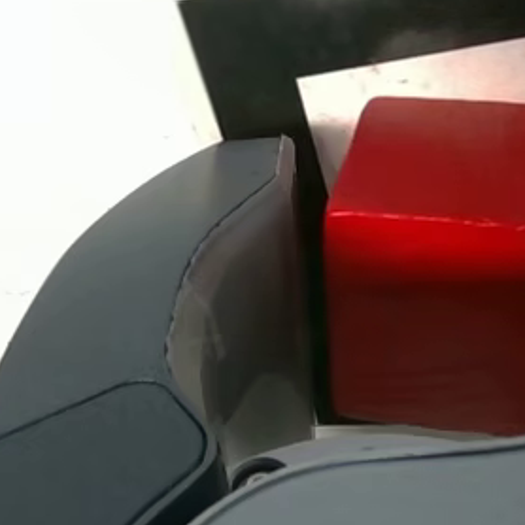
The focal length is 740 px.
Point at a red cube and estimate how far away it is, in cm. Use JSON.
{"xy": [473, 254], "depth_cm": 10.0}
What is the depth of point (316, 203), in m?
0.148
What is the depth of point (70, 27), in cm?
14.1
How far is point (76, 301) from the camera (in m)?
0.088
